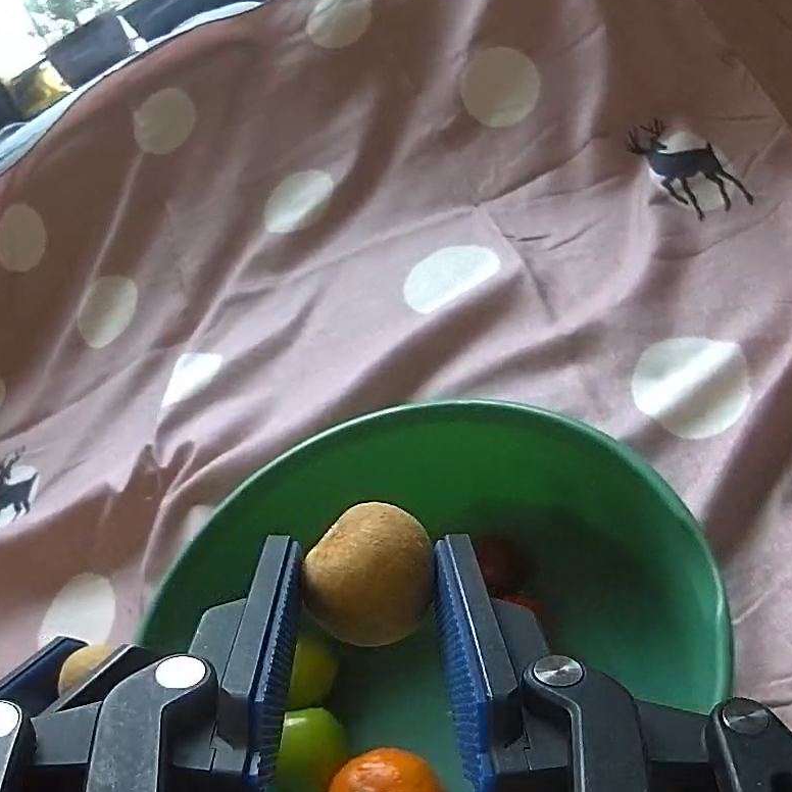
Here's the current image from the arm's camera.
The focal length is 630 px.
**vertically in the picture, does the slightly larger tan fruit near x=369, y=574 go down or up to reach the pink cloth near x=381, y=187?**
Up

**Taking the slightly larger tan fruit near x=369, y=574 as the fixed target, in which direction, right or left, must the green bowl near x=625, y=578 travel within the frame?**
Left

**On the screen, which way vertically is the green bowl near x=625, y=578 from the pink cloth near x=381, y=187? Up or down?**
Down

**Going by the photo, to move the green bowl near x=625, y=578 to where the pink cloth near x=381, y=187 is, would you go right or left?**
Left

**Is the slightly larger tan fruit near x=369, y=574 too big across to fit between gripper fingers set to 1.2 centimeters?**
Yes

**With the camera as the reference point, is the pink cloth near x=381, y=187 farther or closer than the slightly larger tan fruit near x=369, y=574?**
Farther

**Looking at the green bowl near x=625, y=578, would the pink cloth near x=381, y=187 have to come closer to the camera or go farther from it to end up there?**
Closer

